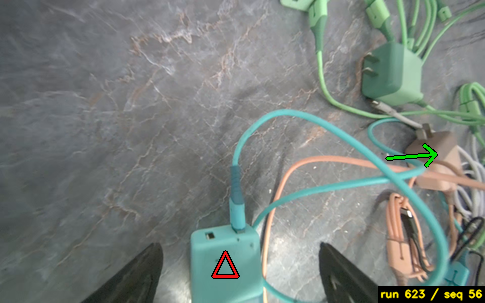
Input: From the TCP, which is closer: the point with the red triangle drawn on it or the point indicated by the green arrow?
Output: point with the red triangle drawn on it
